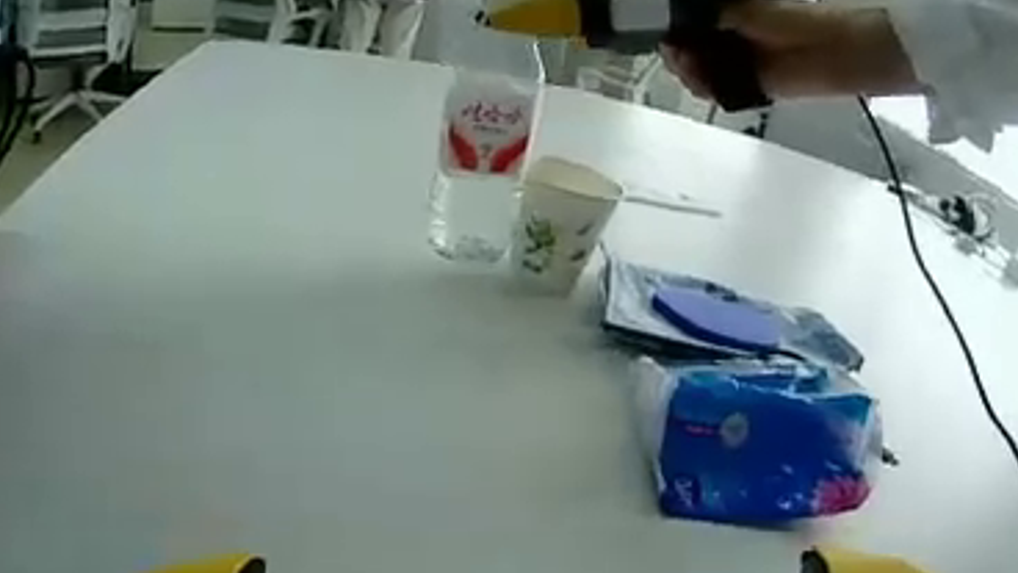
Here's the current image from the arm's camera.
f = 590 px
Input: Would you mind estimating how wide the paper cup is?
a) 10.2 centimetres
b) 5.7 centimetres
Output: b
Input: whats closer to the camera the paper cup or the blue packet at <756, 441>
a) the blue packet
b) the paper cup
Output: a
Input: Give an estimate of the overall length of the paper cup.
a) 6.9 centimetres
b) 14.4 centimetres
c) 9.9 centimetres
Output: c
